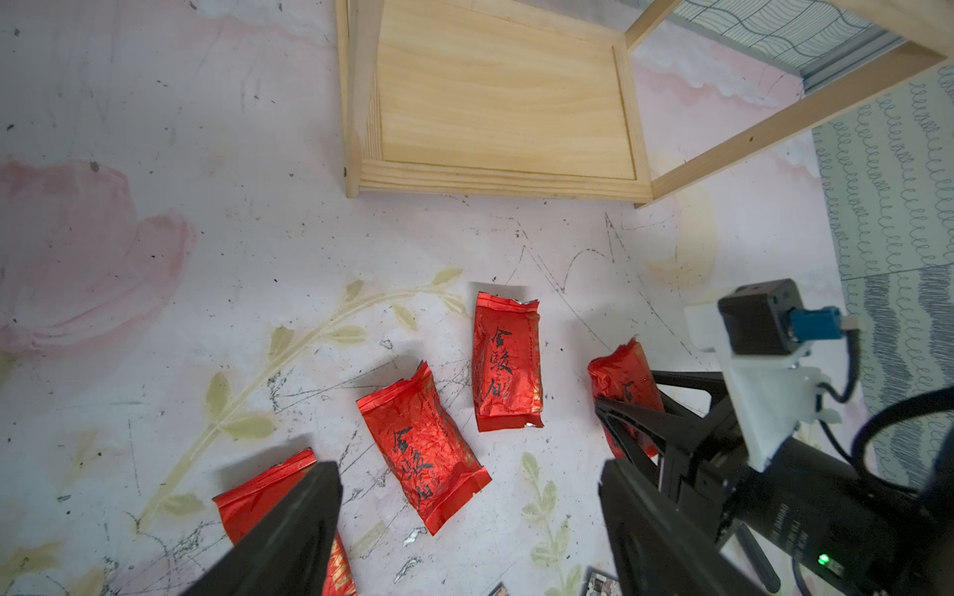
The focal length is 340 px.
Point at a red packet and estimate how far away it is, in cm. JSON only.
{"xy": [435, 466], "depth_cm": 22.6}
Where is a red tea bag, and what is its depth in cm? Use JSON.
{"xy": [621, 375], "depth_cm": 26.9}
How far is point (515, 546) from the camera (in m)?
0.266
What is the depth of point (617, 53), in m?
0.360
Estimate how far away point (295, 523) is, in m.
0.073
